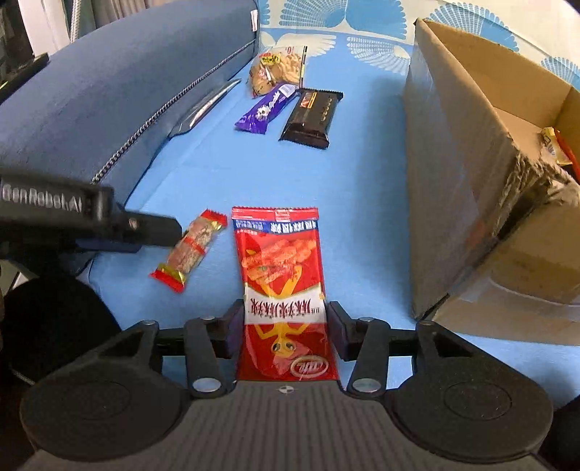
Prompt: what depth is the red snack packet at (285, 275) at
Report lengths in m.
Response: 0.152 meters

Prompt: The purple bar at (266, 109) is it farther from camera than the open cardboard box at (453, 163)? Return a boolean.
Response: True

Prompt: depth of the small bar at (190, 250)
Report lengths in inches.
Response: 7.6 inches

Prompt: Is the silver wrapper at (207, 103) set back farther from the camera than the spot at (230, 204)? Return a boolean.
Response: True

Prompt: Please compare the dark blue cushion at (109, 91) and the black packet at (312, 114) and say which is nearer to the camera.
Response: The dark blue cushion

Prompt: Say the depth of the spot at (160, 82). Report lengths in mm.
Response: 257 millimeters

